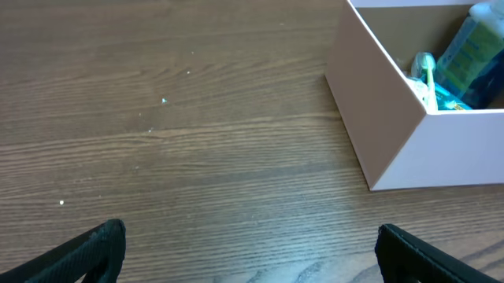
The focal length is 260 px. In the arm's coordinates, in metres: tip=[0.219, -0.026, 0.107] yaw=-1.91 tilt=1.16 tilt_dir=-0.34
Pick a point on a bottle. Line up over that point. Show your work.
Bottle: at (471, 54)
Spot straight below the gripper: below the picture
Error right in the picture ≈ 0.236 m
Error up in the picture ≈ 0.213 m
Picture right, in the arm's axes = (cos(yaw), sin(yaw)) = (cos(-1.91), sin(-1.91)) = (-0.333, -0.943)
Picture up, in the arm's axes = (-sin(yaw), cos(yaw)) = (0.943, -0.333)
Move = error right · picture right + error up · picture up = 0.236 · (-0.333, -0.943) + 0.213 · (0.943, -0.333) = (0.122, -0.293) m
Target = tip + move = (0.219, -0.026) + (0.122, -0.293) = (0.341, -0.319) m
Length of the move = √(0.122² + (-0.293)²) = 0.317 m
Lined up before the move (within 0.02 m)? 0.317 ≥ 0.02, so no
